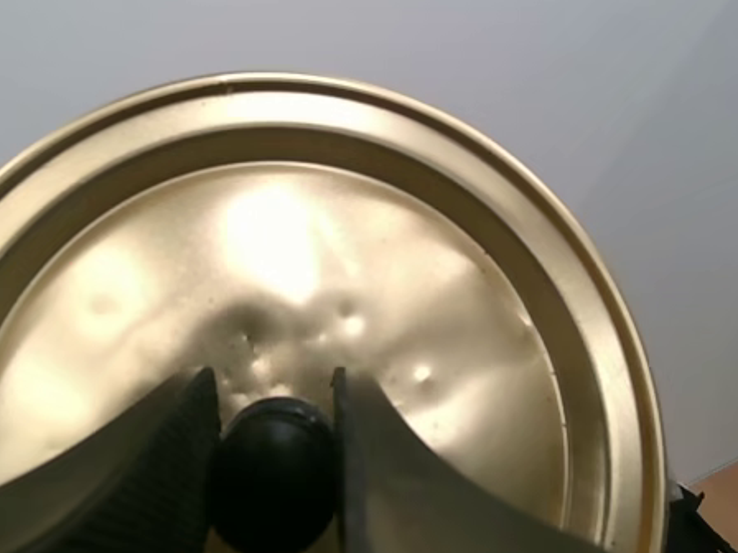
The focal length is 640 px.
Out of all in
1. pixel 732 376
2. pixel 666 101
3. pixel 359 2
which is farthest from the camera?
pixel 732 376

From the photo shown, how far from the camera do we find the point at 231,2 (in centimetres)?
37.5

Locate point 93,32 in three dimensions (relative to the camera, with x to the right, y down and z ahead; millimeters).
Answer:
(-158, -140, 350)

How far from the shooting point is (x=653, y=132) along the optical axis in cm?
53.0

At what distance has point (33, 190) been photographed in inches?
5.83

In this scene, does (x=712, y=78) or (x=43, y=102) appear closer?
(x=43, y=102)

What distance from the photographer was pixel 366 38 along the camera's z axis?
414 millimetres

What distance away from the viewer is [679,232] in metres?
0.58

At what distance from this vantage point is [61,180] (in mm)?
150

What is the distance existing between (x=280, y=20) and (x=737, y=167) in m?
0.43

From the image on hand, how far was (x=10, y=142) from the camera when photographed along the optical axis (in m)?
0.35

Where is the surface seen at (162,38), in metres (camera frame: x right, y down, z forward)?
(-0.123, -0.141, 0.366)

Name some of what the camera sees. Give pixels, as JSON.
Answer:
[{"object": "gold lid", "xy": [465, 334]}]

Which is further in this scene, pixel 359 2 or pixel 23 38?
pixel 359 2

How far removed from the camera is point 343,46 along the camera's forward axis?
410mm

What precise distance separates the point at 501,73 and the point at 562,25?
6.1 centimetres

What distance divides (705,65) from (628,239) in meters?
0.16

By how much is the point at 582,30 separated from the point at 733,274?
0.984 feet
